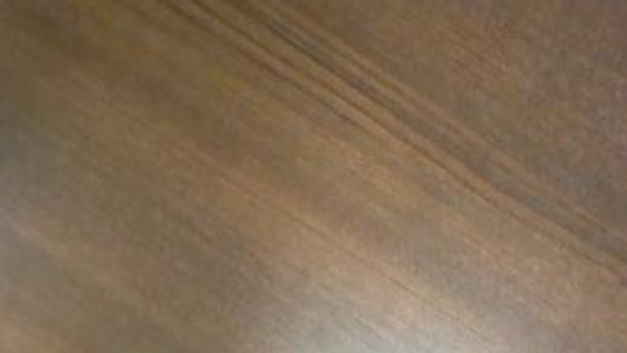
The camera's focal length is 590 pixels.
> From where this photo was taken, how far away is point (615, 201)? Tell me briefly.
Somewhere near 382 mm.
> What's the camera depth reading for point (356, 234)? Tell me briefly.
375 mm or so.
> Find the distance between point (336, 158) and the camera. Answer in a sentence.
The depth is 371 mm.
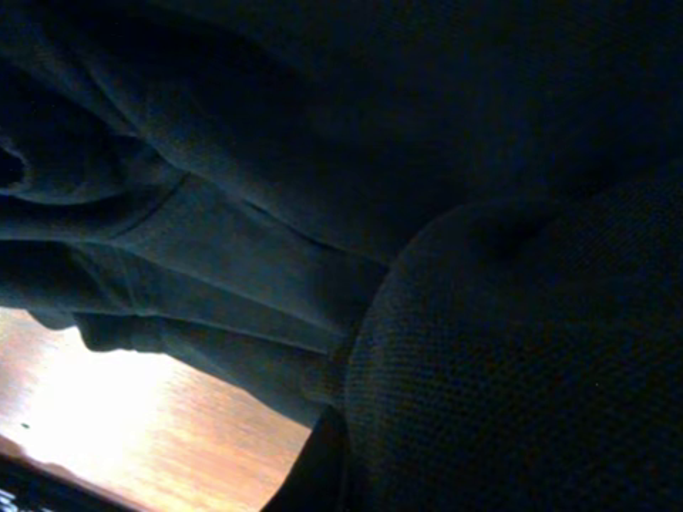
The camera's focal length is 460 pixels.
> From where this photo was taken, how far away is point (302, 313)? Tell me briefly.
Somewhere near 136 mm.
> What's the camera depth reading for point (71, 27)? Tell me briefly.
105 mm or so.
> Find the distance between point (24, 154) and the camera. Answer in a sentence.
The depth is 106 mm.
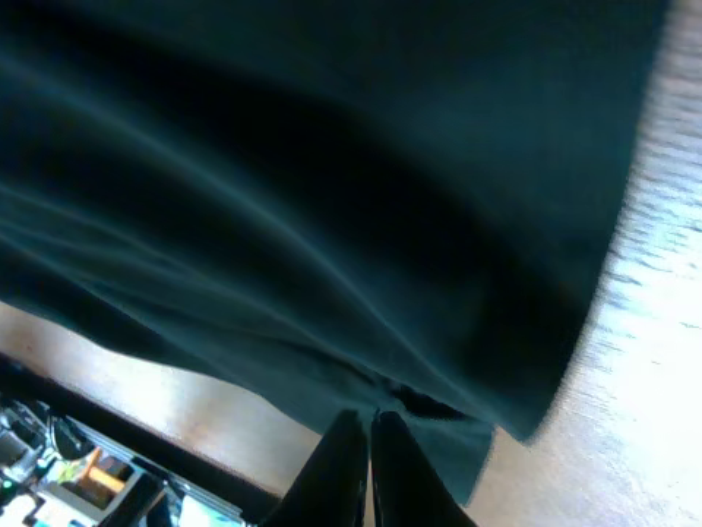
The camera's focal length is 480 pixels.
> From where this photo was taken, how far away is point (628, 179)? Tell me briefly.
Somewhere near 96 mm.
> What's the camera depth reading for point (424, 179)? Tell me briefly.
110 mm or so.
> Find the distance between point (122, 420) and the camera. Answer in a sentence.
The depth is 458 mm.
